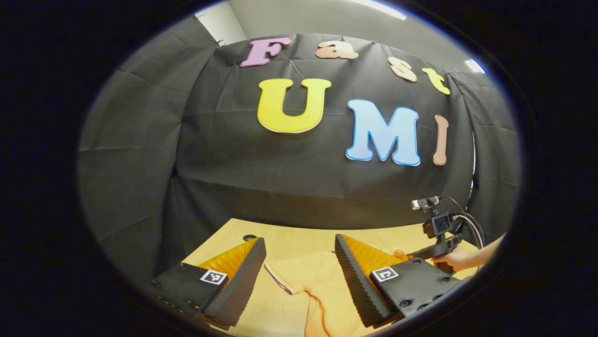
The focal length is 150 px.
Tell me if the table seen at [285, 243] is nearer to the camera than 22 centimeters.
no
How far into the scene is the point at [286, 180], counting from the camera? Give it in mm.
~656 millimeters
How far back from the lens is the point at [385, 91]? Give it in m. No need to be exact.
~0.61 meters
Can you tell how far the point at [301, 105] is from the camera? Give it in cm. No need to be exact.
~66 centimeters
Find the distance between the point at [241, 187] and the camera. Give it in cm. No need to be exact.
~66 centimeters
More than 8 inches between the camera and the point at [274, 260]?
yes
